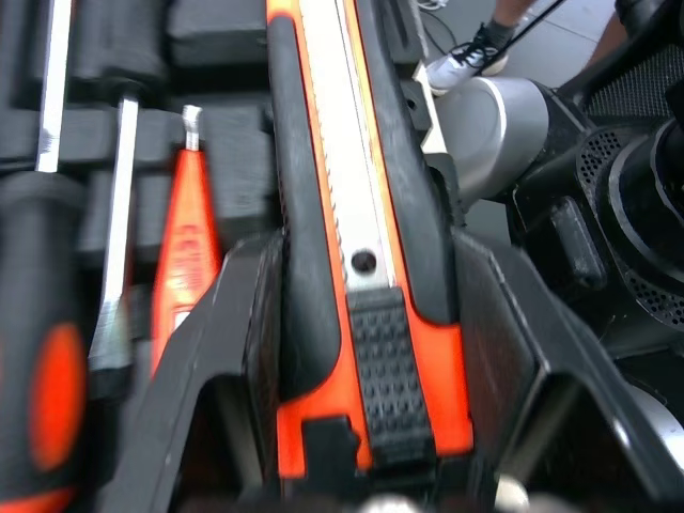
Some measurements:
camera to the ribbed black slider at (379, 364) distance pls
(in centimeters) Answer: ~8.2 cm
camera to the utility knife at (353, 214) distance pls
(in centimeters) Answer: ~9.8 cm
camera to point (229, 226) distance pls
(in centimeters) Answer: ~11.1 cm
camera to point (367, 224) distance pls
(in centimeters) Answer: ~9.7 cm
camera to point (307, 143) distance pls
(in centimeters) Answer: ~10.5 cm
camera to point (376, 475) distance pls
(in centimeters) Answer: ~7.7 cm
